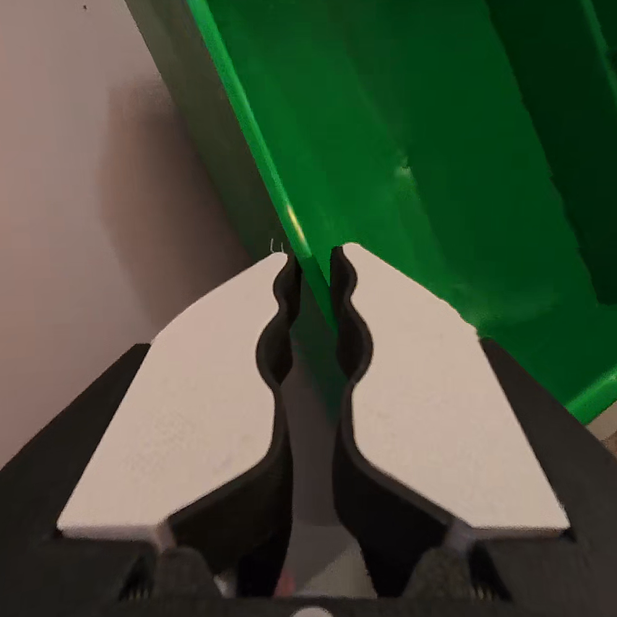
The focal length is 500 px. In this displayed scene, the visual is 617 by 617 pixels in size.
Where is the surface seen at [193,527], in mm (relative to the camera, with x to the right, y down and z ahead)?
(-15, 28, 65)

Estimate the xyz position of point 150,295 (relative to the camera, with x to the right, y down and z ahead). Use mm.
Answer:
(-73, -7, 232)

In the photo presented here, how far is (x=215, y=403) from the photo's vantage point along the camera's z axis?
0.081 meters

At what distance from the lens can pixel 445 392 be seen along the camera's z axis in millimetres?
83

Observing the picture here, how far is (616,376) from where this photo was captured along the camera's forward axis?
0.690 feet

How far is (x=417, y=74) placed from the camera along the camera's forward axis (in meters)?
0.241

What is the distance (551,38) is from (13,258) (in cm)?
27.0

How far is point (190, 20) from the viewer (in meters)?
0.125

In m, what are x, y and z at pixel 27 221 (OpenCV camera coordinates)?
(-0.124, -0.039, 0.220)

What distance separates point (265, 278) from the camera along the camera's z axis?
11.2 centimetres

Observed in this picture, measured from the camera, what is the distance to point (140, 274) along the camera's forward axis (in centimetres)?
23.2

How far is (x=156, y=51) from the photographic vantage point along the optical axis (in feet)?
0.582

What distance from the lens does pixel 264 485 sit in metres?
0.070
